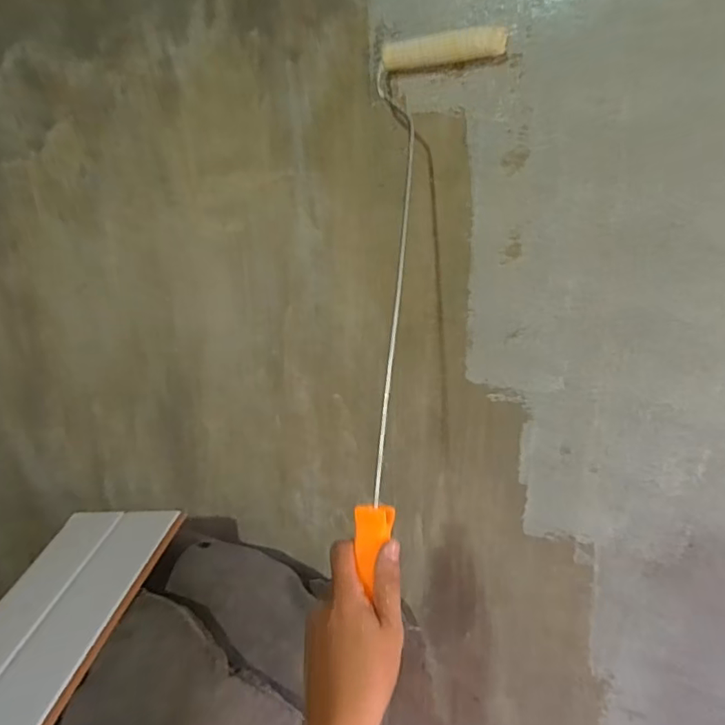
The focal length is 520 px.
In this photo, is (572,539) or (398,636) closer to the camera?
(398,636)

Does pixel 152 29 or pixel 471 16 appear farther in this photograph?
pixel 152 29

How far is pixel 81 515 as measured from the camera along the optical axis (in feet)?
2.602

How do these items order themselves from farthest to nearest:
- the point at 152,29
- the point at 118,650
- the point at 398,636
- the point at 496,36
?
the point at 152,29 → the point at 118,650 → the point at 496,36 → the point at 398,636

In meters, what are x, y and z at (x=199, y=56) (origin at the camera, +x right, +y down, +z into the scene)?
(-0.196, -0.367, 0.627)

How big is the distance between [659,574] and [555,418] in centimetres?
20.6

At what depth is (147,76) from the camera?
2.172 feet

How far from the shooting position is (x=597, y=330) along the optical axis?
1.749 feet

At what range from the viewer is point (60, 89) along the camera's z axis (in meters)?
0.720

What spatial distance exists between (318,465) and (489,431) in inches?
9.85

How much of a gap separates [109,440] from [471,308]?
27.35 inches

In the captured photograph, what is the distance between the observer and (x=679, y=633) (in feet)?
1.915

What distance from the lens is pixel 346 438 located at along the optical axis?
2.290 ft

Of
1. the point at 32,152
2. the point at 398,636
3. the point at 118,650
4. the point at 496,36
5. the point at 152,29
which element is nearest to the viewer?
the point at 398,636

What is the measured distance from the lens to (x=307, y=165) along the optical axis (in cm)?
60.7

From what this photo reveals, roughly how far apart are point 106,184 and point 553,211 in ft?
2.002

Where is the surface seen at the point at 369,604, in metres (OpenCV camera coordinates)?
(0.005, 0.185, 0.400)

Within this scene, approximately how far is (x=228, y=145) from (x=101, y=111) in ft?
0.685

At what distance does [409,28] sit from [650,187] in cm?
28.2

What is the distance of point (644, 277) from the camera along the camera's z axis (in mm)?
502

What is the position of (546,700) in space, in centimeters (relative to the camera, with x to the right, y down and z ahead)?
(24.3, 44.7, 69.1)

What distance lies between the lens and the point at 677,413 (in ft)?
1.713
